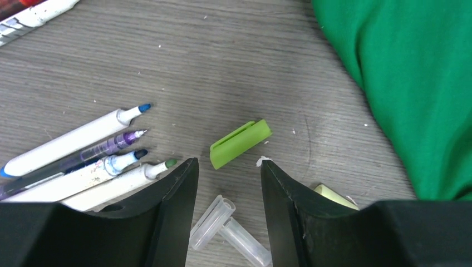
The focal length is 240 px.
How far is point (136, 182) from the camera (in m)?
0.16
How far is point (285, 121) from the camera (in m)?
0.15
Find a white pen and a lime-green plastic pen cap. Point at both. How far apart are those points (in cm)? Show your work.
White pen: pixel (101, 172), depth ≈ 15.0 cm
Lime-green plastic pen cap: pixel (235, 144), depth ≈ 14.7 cm
Offset in the image plane ≈ 8.6 cm
Depth offset = 15.0 - 14.7 = 0.3 cm
Total distance = √(offset in the image plane² + depth offset²) = √(8.6² + 0.3²) = 8.6 cm
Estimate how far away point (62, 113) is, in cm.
15.8
